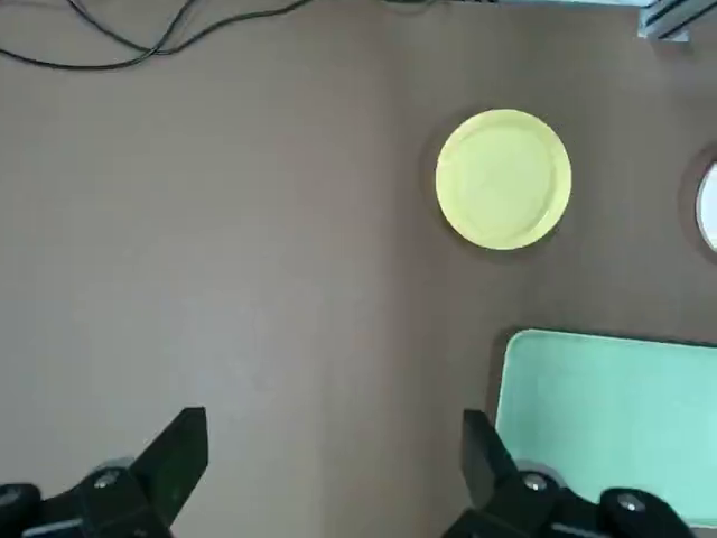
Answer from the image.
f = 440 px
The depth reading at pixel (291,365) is 597 mm.
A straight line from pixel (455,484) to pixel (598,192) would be 461 mm long.
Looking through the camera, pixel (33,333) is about 577 mm away.
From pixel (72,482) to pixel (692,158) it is 975 mm.
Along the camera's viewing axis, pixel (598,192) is 605 mm out.
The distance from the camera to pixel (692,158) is 608 mm.
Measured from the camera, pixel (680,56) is 598 mm away.
